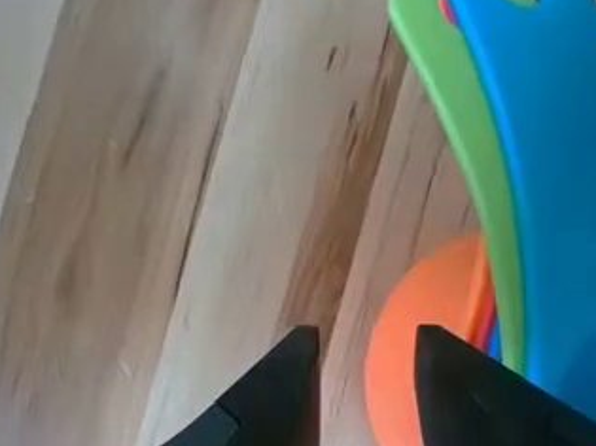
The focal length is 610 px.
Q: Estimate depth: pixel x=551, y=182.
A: Around 110mm.
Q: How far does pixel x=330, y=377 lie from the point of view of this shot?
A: Estimated at 170mm.
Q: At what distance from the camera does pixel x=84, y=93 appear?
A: Pixel x=84, y=93 sits about 148mm away.
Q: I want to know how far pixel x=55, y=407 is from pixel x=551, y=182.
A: About 123mm apart.
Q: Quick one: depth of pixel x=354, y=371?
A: Estimated at 172mm.
